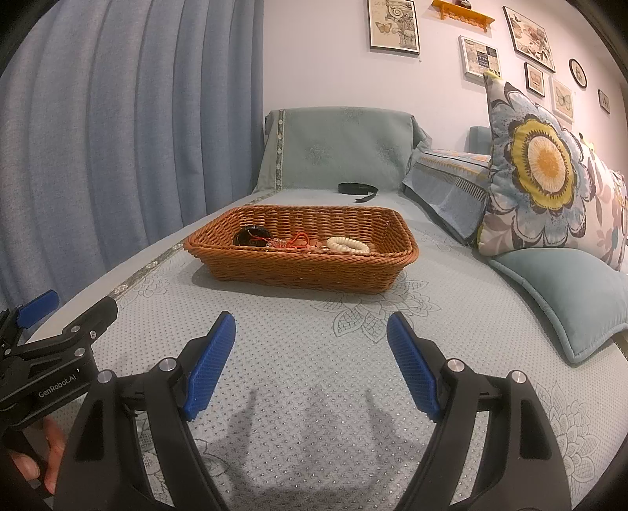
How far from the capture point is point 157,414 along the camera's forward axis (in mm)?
45

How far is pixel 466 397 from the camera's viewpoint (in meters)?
0.051

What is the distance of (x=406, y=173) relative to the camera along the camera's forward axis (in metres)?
1.084

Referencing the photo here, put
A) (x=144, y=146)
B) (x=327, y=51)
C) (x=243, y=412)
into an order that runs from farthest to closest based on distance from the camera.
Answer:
(x=327, y=51) → (x=144, y=146) → (x=243, y=412)

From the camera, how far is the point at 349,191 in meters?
1.041

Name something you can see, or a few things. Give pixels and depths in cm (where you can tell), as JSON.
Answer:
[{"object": "pale blue dotted sofa cover", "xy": [314, 374], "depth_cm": 17.9}, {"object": "teal velvet cushion", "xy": [569, 299]}, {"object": "big flowered pillow", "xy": [550, 173]}, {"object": "brown woven wicker basket", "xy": [306, 271], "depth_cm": 26.9}]

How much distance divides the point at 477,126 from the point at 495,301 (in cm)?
132.1

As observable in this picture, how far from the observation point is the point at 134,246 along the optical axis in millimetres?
515

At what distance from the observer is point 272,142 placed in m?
1.165

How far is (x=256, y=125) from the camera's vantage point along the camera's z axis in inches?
47.22

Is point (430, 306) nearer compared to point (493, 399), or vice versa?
point (493, 399)

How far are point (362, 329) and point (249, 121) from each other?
125.8 centimetres

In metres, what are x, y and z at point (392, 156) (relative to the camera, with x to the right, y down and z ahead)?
(0.393, -0.488, 1.084)

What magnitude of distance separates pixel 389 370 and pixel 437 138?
1.428 meters

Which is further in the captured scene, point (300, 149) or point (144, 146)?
point (300, 149)

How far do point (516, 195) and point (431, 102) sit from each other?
1153mm

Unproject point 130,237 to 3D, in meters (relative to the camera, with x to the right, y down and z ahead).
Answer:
(-0.481, -0.047, 0.500)

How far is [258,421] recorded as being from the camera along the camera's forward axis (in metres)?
0.137
